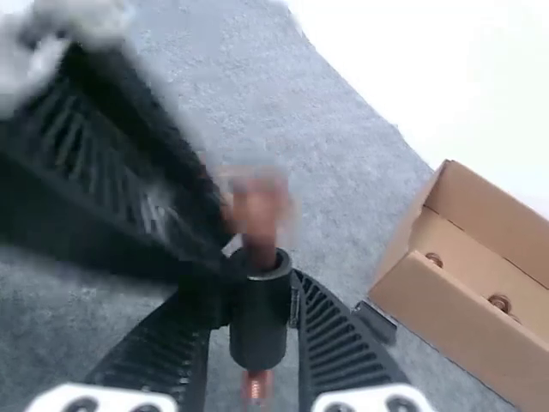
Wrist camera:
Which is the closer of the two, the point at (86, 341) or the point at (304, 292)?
point at (304, 292)
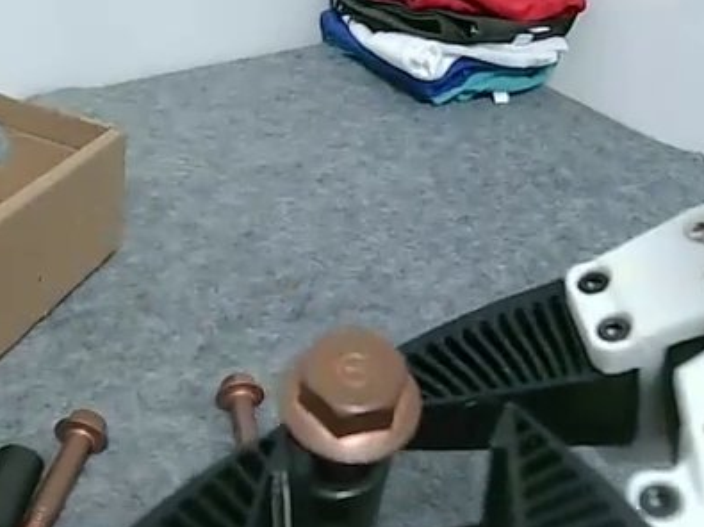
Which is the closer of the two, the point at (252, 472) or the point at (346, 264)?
point at (252, 472)
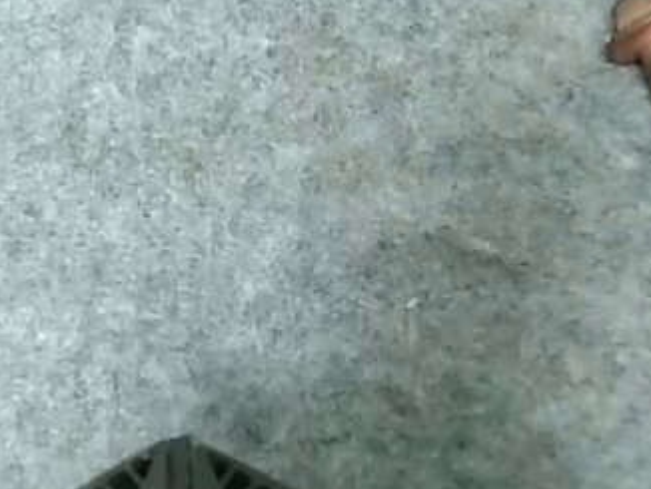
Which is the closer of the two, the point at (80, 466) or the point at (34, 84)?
point at (80, 466)
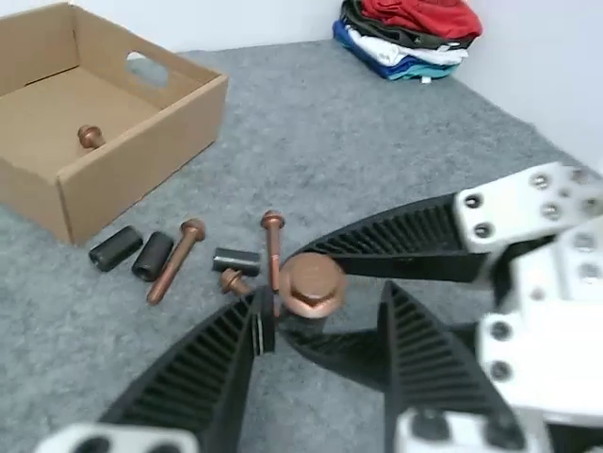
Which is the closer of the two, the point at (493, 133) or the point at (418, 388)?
point at (418, 388)
